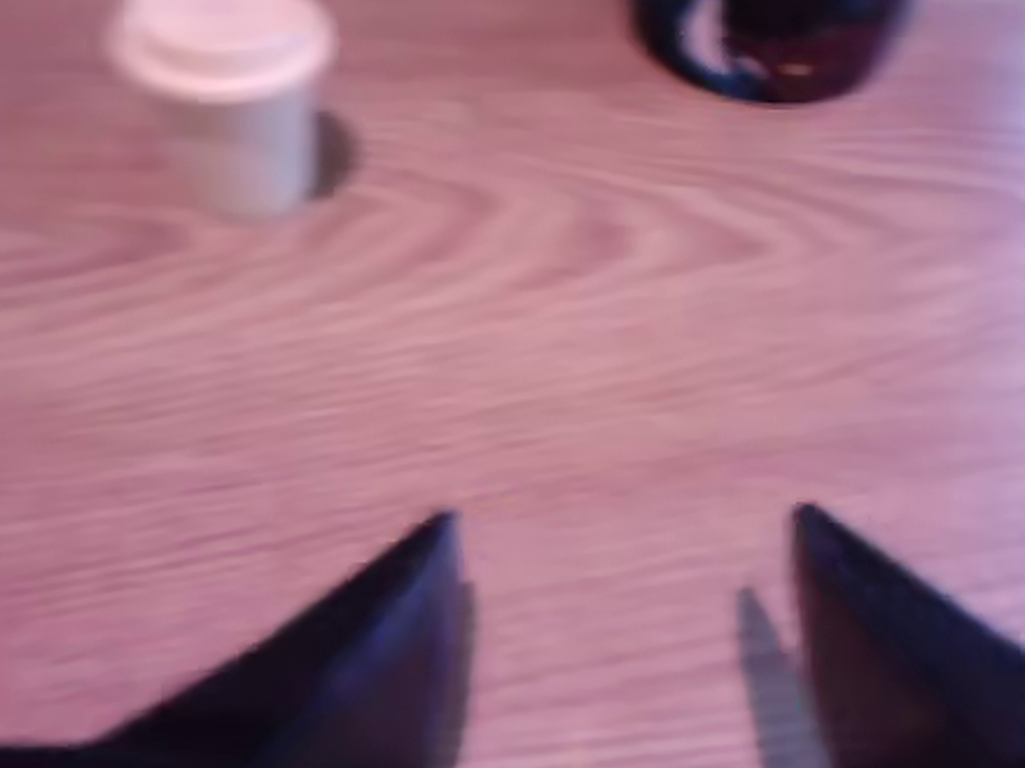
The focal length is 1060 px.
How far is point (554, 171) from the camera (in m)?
0.24
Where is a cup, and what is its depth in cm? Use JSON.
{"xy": [227, 47], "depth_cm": 19.0}
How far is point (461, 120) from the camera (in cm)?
25.2
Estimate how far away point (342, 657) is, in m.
0.09
